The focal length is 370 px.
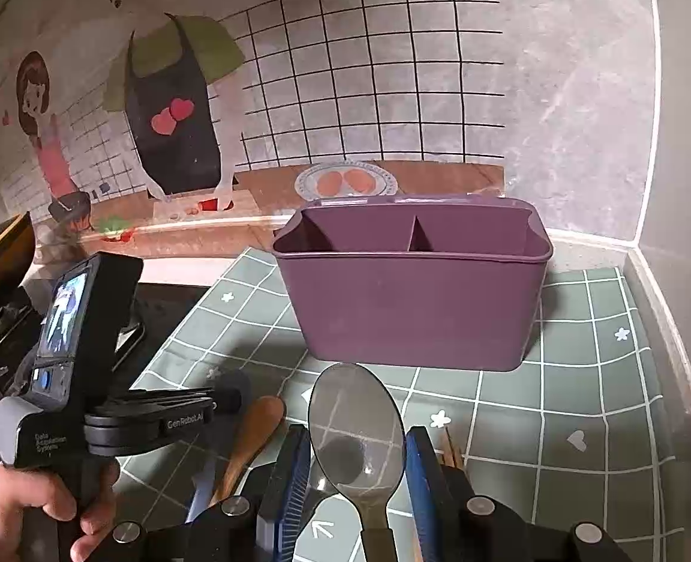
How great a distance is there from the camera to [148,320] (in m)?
0.400

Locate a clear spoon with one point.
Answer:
(355,432)

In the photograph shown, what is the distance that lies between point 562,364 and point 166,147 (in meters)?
0.527

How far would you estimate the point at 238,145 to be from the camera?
0.411 meters

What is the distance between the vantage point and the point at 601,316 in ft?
0.888

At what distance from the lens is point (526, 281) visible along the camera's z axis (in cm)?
21.3

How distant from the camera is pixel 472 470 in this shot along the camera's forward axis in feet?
0.656

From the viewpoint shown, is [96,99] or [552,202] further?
[96,99]

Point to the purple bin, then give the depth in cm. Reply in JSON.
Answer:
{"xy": [412, 305], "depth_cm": 24.7}

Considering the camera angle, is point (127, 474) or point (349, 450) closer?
point (349, 450)

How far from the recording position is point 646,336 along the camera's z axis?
0.222 m

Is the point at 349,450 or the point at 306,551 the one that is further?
the point at 306,551

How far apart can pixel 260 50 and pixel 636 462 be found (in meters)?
0.486

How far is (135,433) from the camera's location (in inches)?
5.39

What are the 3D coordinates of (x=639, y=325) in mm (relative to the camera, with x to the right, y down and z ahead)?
(244, 26, 234)

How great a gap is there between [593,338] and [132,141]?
2.031ft

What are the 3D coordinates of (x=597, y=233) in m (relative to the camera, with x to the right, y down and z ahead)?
(0.253, -0.059, 0.311)

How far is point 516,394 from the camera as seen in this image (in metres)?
0.242

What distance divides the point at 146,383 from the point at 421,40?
40.6 centimetres
